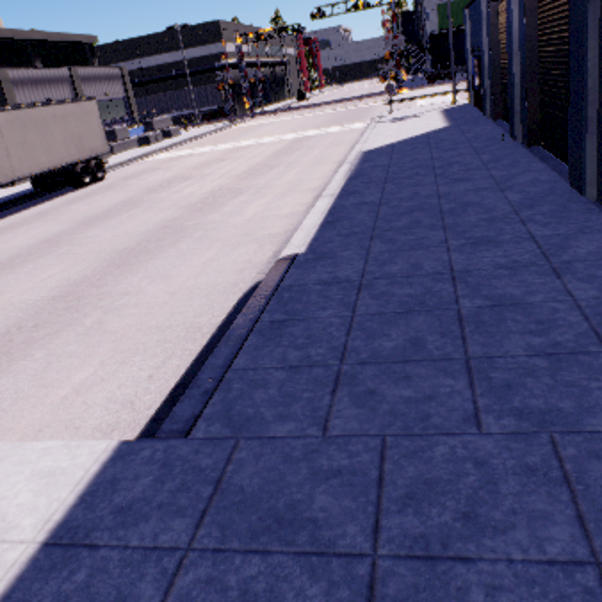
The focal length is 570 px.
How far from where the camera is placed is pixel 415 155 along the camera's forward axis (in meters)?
17.9

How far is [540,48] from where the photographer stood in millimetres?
15461

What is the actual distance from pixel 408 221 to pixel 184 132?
157 feet

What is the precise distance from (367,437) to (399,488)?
2.22ft

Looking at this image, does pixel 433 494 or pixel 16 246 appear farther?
pixel 16 246

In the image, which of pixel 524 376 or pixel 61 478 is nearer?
pixel 61 478

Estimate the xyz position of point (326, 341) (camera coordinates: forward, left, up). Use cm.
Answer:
(650, -28, -45)

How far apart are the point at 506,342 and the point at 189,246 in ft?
28.0

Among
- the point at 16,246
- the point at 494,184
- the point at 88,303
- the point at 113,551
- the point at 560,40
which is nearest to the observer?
the point at 113,551

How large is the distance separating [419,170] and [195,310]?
29.7 ft

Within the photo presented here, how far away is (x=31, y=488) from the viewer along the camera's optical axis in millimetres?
4740

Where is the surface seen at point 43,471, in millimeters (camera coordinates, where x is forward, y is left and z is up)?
(4954, 2261, -1485)

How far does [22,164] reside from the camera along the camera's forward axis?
2251 centimetres

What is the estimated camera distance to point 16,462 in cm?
515

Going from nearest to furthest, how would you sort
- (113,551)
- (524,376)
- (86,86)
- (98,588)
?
(98,588), (113,551), (524,376), (86,86)

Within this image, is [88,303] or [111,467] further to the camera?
[88,303]

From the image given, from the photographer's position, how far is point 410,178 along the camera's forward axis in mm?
14585

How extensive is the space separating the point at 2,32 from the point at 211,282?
46385mm

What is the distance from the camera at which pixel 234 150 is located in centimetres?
3217

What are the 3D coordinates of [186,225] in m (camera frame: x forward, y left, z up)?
(15.05, 3.08, 2.03)

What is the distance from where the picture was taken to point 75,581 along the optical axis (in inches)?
147

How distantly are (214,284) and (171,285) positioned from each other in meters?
0.88

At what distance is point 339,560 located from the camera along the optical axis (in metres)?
3.56
